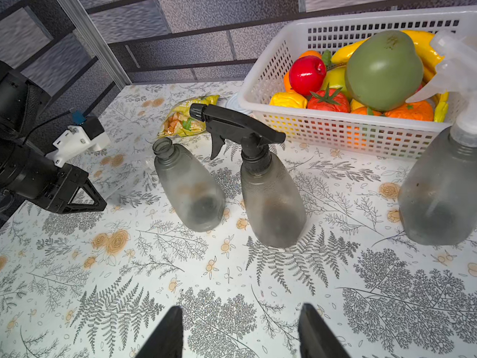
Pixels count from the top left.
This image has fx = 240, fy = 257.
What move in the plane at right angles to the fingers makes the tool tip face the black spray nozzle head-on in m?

left 0.011, then up 0.028

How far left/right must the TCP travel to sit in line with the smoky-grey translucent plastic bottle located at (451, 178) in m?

right 0.200

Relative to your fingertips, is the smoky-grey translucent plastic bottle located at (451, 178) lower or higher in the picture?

higher

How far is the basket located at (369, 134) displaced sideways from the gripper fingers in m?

right 0.183

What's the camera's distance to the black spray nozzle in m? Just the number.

0.228

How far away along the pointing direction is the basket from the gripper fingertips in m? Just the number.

0.276

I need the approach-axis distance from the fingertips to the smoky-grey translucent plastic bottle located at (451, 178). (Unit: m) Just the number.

0.146

